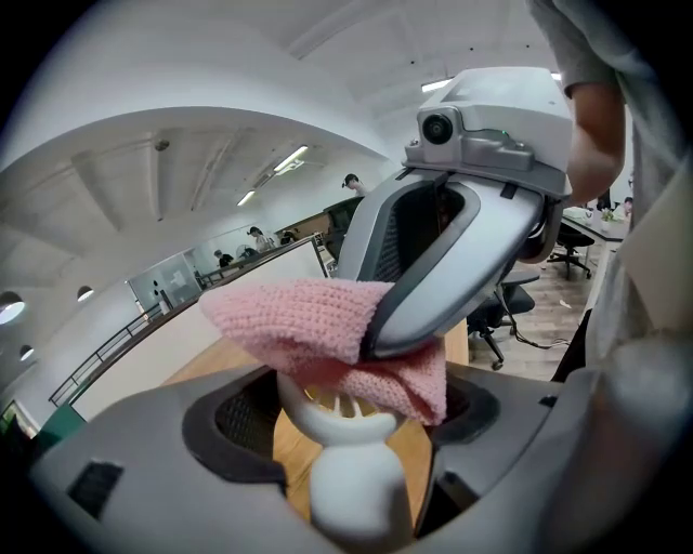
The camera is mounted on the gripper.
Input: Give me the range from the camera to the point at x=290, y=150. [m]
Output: 3.42
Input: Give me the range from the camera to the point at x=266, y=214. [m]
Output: 5.42
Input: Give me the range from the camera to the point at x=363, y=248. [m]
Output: 0.09
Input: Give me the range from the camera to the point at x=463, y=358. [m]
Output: 0.29
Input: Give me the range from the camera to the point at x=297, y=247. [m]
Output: 1.20
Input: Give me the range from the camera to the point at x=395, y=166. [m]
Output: 3.43
